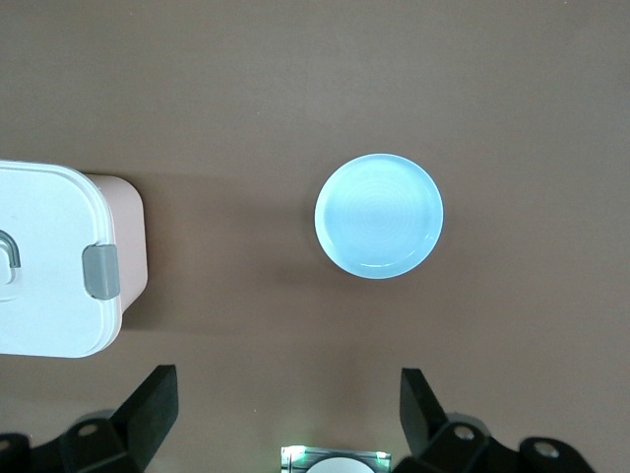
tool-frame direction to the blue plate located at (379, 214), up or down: up
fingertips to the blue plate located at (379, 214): 17 in
